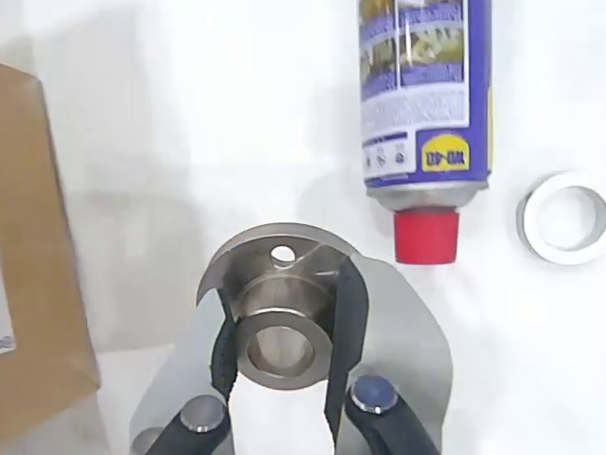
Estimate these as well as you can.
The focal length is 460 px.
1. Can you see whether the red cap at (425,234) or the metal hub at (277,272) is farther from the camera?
the red cap
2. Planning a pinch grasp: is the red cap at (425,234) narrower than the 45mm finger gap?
yes
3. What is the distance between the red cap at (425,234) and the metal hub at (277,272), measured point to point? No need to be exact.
14cm
